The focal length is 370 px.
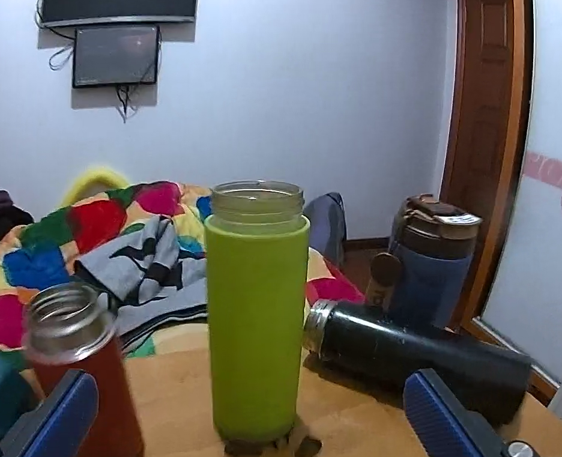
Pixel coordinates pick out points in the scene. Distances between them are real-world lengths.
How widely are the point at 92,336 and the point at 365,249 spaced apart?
94.89 inches

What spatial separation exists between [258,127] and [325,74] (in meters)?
0.507

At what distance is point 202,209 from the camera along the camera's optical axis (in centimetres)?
97.5

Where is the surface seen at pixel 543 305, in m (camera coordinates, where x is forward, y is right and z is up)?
(1.188, 1.063, -0.274)

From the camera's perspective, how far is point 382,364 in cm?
28.9

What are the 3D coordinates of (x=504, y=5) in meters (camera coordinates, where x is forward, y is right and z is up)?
(1.729, 1.448, 1.466)

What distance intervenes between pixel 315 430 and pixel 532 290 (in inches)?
55.47

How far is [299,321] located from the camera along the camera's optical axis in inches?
8.99

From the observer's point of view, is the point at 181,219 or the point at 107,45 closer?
the point at 181,219

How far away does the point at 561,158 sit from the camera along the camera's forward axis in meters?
1.096

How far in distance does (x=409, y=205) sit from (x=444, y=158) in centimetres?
241.7

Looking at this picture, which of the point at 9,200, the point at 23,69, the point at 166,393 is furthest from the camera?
the point at 23,69

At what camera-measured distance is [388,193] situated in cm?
241.4

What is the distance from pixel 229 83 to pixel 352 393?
1.759 meters

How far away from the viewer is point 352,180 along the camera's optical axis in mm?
2267

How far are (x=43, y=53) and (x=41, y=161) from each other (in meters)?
0.547

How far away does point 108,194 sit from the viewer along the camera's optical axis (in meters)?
0.871

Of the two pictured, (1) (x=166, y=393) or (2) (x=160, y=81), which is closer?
(1) (x=166, y=393)

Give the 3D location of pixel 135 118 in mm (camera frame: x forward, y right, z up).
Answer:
(1653, -694, 555)

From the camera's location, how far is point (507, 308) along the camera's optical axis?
4.462 feet

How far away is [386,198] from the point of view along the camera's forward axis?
2.426m

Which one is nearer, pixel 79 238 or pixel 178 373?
pixel 178 373

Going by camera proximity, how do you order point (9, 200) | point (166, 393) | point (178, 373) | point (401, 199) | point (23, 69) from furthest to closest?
1. point (401, 199)
2. point (23, 69)
3. point (9, 200)
4. point (178, 373)
5. point (166, 393)
